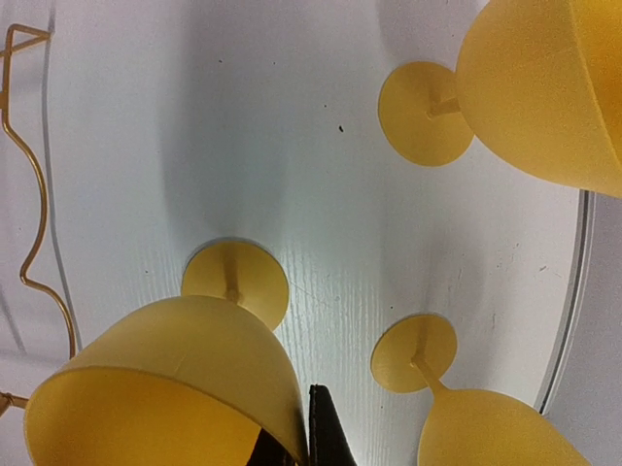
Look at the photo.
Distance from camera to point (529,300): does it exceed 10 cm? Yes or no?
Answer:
yes
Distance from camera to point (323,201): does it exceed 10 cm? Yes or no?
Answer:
yes
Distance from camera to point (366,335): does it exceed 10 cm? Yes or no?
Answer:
yes
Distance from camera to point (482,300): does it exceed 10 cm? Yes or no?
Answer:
yes
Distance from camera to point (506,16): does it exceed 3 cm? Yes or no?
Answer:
yes
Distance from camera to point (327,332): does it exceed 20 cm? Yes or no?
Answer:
yes
